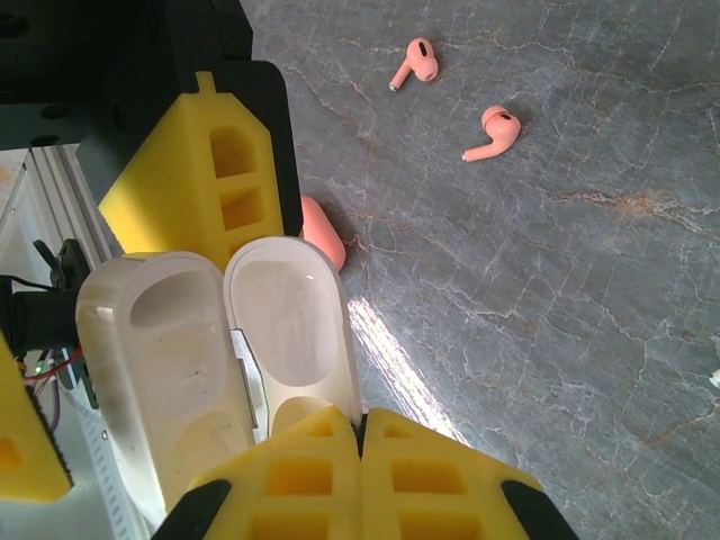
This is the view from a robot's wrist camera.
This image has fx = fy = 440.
does the grey counter at pixel (563, 293) sit closer to the lens than the translucent white plastic charging case at pixel (158, 349) does Answer: no
Pixel (522, 219) closer than pixel (30, 455)? Answer: no
Estimate how far the grey counter at pixel (563, 293) lies from the translucent white plastic charging case at pixel (158, 349) in the physical scene. Use inches. Use a full sentence. Answer: Measured point to point, the translucent white plastic charging case at pixel (158, 349) and the grey counter at pixel (563, 293) are 7.2 inches apart.
